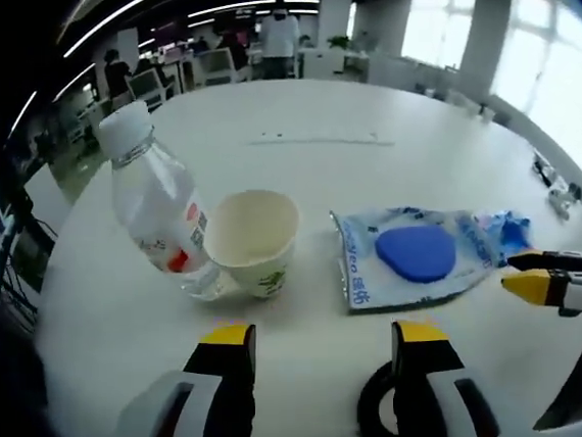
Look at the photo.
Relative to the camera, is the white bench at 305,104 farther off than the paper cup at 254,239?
Yes
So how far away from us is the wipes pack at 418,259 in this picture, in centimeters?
20.3 centimeters
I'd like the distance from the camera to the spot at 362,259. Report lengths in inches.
8.2 inches
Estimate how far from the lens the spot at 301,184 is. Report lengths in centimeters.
30.3 centimeters
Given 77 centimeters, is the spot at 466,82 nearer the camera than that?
No
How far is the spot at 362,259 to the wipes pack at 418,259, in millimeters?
65 millimeters
